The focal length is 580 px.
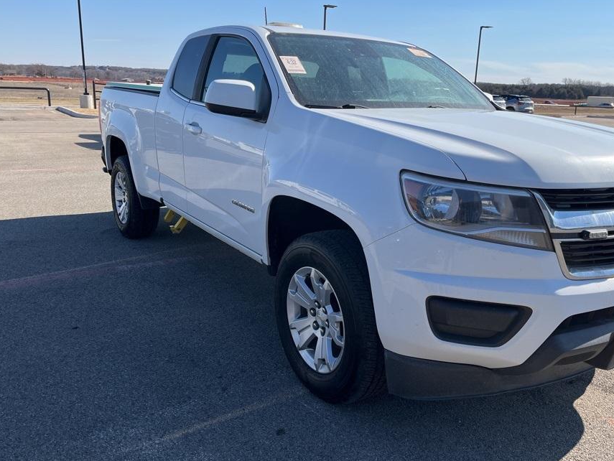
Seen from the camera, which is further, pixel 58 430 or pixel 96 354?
pixel 96 354

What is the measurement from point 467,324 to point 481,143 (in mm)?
760

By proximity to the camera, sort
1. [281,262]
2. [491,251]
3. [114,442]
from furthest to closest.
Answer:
[281,262]
[114,442]
[491,251]

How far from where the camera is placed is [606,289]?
2.29m

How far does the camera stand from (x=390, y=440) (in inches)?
107

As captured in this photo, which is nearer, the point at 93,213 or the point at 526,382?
the point at 526,382

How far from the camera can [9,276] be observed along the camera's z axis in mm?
4741

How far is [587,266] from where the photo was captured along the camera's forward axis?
7.60ft

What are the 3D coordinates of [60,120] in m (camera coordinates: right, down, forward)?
(-8.39, -3.76, 20.02)

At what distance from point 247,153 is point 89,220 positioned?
12.7 ft

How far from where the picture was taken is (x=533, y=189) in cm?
223

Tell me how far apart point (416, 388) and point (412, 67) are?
2.44 metres

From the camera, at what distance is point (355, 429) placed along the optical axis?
110 inches

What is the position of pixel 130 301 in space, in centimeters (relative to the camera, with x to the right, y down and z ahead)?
(-129, 52, 430)

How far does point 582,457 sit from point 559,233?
1122 millimetres

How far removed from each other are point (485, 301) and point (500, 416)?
0.99 m

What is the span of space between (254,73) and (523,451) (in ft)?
8.53

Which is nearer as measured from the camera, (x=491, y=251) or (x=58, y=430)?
(x=491, y=251)

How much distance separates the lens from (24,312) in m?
4.06

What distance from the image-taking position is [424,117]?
3.12 meters

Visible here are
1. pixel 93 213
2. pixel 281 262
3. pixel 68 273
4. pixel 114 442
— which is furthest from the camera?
pixel 93 213

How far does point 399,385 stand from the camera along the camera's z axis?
8.18 feet

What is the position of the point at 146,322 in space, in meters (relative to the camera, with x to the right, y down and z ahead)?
(-1.08, 0.62, 3.94)
